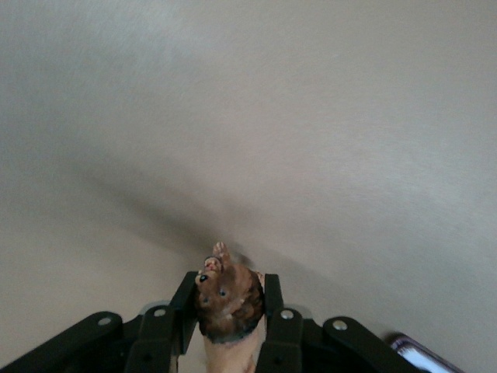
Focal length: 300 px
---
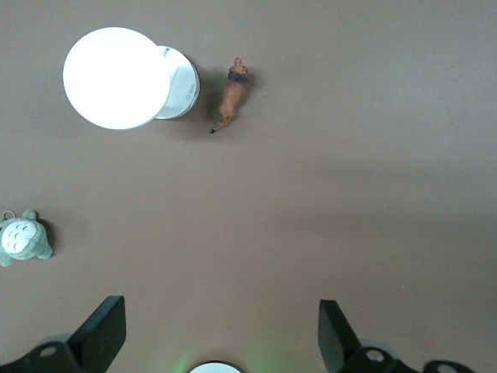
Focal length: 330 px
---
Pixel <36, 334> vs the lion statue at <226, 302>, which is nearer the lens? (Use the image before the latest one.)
the lion statue at <226, 302>
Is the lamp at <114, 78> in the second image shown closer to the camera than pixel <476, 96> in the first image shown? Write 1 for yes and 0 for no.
0
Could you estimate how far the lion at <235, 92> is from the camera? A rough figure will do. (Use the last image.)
0.53 metres
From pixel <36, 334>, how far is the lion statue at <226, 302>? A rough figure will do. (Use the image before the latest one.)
0.18 metres
